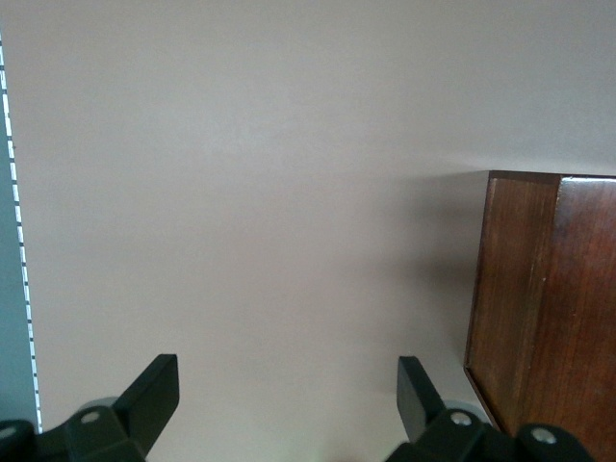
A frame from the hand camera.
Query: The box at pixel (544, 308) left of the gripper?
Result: No
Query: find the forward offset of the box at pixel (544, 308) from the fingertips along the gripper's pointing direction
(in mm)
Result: 243 millimeters
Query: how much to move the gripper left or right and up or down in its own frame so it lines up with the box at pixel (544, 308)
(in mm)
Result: 268 millimeters to the right / 40 millimeters down
